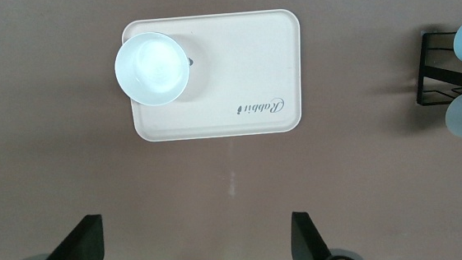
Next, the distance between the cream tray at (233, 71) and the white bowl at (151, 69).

14.4 cm

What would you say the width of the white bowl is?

11.7 cm

